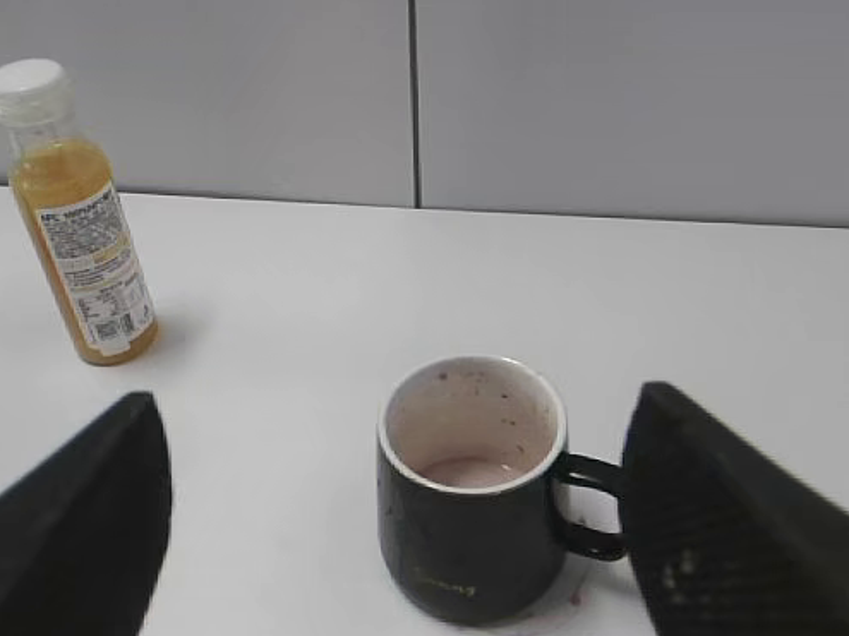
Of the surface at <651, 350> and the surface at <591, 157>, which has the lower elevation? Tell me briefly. The surface at <651, 350> is lower.
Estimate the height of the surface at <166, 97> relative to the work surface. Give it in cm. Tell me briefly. It's 8.5 cm up.
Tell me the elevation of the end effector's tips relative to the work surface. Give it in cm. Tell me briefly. I'd estimate 26.2 cm.
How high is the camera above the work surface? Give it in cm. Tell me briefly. It's 35.9 cm up.
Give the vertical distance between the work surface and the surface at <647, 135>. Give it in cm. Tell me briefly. It's 6.9 cm up.
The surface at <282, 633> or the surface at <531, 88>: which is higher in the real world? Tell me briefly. It's the surface at <531, 88>.
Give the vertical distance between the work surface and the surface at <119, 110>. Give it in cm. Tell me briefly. Its height is 7.3 cm.
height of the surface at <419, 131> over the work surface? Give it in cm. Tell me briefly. Its height is 6.6 cm.
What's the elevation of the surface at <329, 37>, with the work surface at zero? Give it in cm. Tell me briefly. Its height is 13.5 cm.
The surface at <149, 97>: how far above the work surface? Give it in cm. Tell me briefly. Its height is 8.5 cm.
